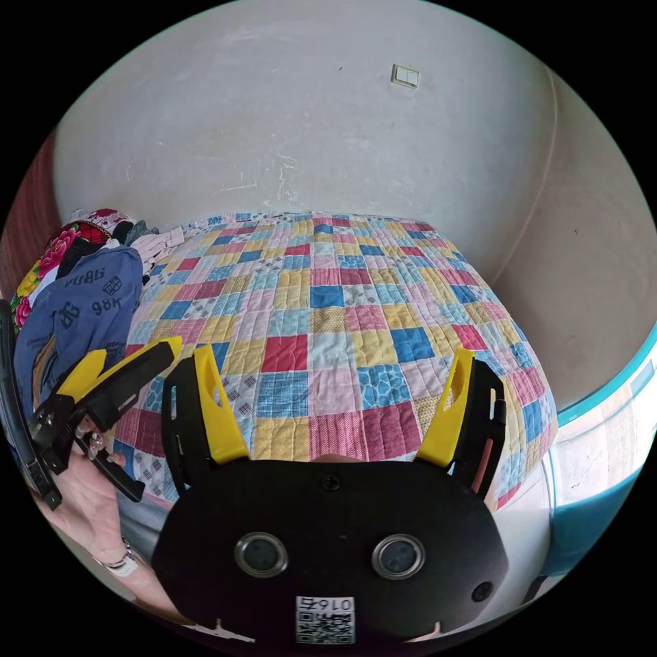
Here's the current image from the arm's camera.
- distance from camera to the point at [264, 293] (centimetres): 37.0
- depth reading for the point at [390, 436] (centimetres): 20.5
- distance camera to the point at [308, 428] (centimetres): 21.3
- which nearer the point at [293, 261] vs the point at [324, 411]: point at [324, 411]
- the point at [406, 194] camera distance (centimetres): 61.8
